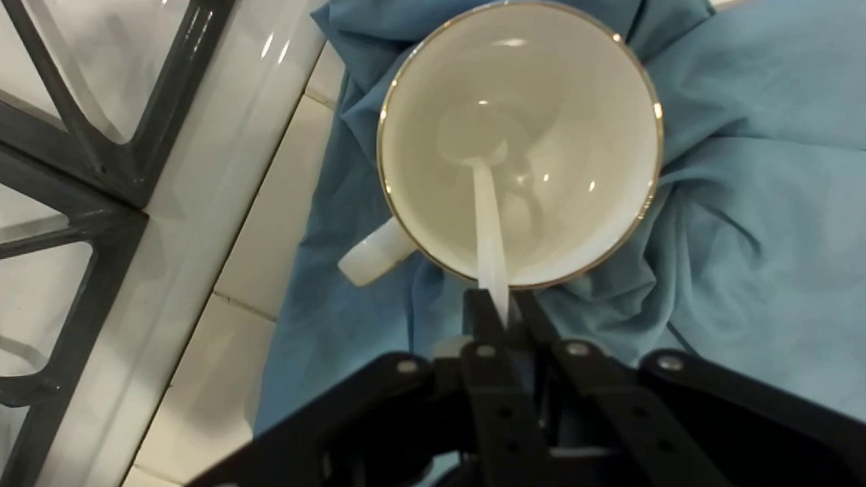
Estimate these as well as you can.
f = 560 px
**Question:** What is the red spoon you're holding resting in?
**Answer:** The spoon is white, not red; it's in a cup.

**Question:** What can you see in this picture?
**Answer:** Your black gripper holds a white spoon in a gold-rimmed white cup, which sits on a blue cloth on a tiled counter beside a white stove with dark grates.

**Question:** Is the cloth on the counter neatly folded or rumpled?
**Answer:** Rumpled

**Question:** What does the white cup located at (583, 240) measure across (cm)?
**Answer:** 9.3 centimeters.

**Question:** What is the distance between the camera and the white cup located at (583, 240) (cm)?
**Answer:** 19.6 centimeters.

